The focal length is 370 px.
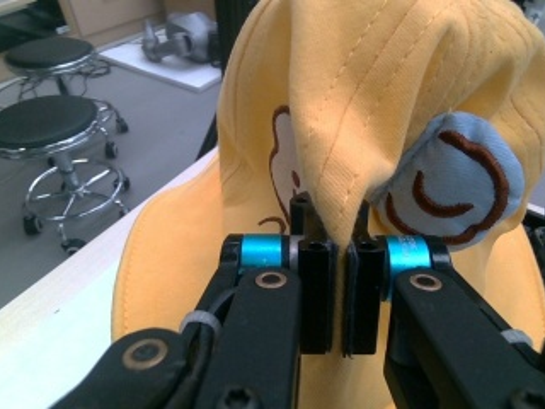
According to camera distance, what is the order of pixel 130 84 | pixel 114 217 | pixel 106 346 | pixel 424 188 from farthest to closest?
pixel 130 84 → pixel 114 217 → pixel 106 346 → pixel 424 188

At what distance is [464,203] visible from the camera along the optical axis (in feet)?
0.380

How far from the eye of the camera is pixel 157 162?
1.664m

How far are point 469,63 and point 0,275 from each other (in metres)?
1.481

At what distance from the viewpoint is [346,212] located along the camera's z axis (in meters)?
0.083

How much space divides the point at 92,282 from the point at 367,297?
433 millimetres

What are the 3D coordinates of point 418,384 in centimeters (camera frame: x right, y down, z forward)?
(2.9, 3.5, 7.1)

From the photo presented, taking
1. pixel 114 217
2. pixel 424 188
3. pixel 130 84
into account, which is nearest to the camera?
pixel 424 188

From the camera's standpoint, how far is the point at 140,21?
282.0 centimetres

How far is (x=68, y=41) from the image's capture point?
1.570 metres

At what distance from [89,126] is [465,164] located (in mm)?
1212

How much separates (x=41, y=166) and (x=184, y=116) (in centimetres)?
68.8

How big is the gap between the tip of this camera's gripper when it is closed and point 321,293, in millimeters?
33

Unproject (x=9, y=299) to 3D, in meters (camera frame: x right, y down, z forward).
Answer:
(-0.803, 0.289, 1.160)

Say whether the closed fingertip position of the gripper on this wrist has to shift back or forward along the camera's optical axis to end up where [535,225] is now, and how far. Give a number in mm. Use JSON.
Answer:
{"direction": "forward", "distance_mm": 252}

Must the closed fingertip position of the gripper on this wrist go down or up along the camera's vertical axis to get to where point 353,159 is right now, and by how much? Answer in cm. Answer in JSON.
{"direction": "up", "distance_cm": 1.8}

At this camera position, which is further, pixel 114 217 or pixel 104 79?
pixel 104 79

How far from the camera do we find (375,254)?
0.264 feet

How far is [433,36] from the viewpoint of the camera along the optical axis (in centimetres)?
7.8

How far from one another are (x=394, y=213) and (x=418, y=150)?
0.84 inches

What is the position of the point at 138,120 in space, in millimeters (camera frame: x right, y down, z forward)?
(-682, -432, 1924)

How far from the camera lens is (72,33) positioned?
8.051 feet

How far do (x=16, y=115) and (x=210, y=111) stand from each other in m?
0.972

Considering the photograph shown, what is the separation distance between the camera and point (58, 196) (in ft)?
4.478

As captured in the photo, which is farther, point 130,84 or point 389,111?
point 130,84

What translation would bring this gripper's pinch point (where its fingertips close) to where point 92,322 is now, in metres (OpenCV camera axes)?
(-0.208, 0.120, 0.292)

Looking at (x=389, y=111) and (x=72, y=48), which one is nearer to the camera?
(x=389, y=111)
